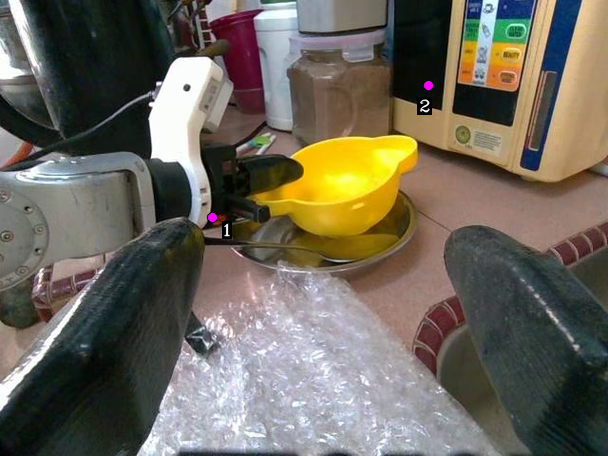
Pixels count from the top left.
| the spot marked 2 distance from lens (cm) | 42.4 |
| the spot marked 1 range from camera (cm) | 26.3 |
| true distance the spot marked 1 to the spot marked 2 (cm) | 30.2 |
